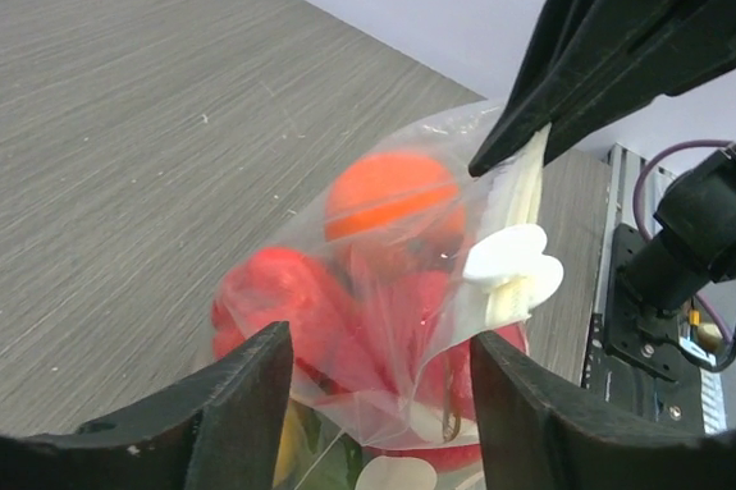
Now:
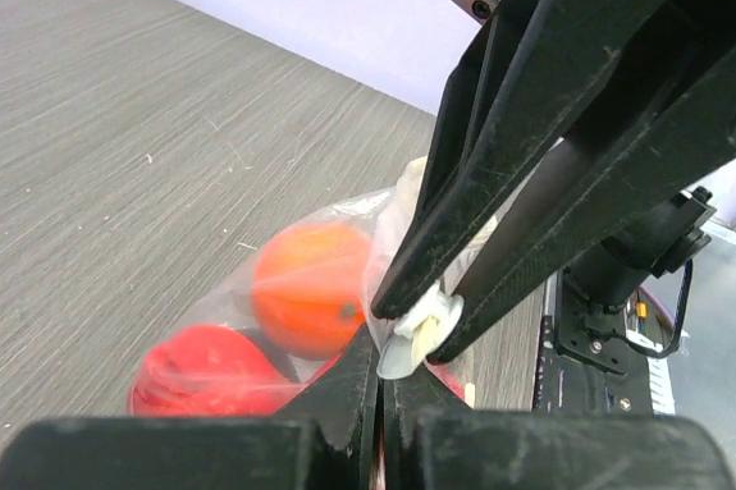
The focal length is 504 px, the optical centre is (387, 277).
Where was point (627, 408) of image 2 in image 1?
[677, 418]
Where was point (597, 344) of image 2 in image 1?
[648, 348]
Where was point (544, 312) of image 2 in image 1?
[594, 310]
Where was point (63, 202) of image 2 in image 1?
[119, 154]
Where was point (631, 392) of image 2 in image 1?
[682, 401]
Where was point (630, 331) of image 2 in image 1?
[683, 339]
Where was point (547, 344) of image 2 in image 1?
[595, 343]
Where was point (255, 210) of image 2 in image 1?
[307, 179]
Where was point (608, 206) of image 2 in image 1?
moved
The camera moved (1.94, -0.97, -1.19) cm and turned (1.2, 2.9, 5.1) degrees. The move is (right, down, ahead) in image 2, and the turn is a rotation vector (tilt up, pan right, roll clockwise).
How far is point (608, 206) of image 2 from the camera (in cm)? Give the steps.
In image 1: it moved, so can't triangulate
Estimated depth ~ 9.6 cm
